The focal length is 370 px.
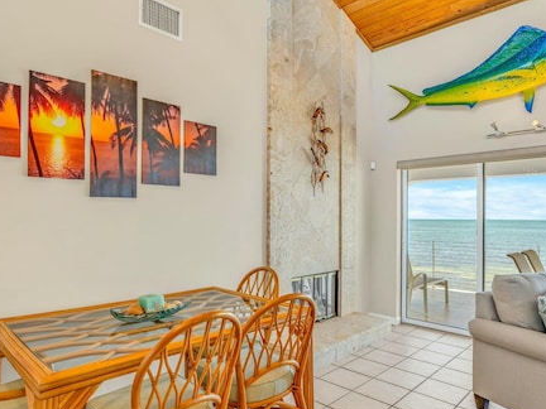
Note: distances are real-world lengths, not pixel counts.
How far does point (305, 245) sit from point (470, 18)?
9.96ft

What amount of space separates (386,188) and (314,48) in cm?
189

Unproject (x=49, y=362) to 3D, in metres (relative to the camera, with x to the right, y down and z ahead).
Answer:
(-0.84, 0.60, 1.40)

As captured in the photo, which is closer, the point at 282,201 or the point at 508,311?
the point at 508,311

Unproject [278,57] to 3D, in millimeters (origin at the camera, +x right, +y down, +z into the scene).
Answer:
(51, -1410, 3591)

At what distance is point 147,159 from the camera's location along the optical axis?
103 inches

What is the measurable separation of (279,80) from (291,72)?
0.23m

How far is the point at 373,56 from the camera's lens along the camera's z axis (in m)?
4.87

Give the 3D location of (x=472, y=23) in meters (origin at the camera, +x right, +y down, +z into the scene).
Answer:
(2.15, -1.96, 4.07)

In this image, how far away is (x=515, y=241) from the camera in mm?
3907

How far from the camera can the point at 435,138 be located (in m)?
4.29

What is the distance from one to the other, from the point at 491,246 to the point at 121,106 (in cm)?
385

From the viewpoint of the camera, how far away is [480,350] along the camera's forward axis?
8.45ft

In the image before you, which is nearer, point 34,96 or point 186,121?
point 34,96

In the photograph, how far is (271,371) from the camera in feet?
6.33

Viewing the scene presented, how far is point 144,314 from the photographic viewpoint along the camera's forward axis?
6.45ft

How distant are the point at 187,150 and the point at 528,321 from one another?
8.41 feet

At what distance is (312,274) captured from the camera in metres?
3.98

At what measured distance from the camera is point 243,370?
1.79 meters

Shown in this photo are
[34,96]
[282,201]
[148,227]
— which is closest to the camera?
[34,96]

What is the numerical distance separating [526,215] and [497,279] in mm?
1776

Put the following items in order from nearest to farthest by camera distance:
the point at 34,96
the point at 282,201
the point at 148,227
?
the point at 34,96, the point at 148,227, the point at 282,201
